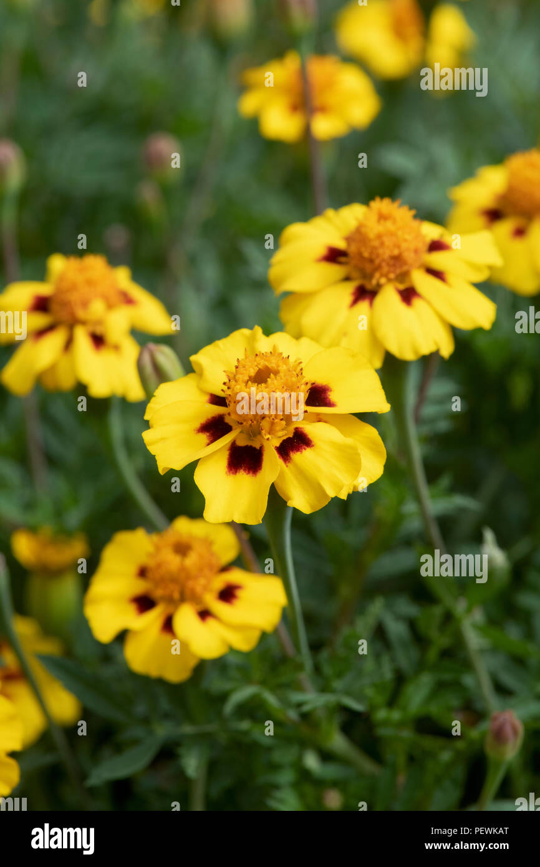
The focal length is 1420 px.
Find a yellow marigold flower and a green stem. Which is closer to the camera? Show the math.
Yellow marigold flower: at (270, 425), depth ~ 23.6 cm
Green stem: at (419, 480), depth ~ 27.5 cm
Depths: 23.6 < 27.5
Closer: yellow marigold flower
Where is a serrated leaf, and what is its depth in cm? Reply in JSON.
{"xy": [126, 762], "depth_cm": 27.1}
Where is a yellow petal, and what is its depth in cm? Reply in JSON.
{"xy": [186, 433], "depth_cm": 23.7}
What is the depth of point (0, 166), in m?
0.352
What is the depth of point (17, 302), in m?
0.304
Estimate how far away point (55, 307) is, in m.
0.299
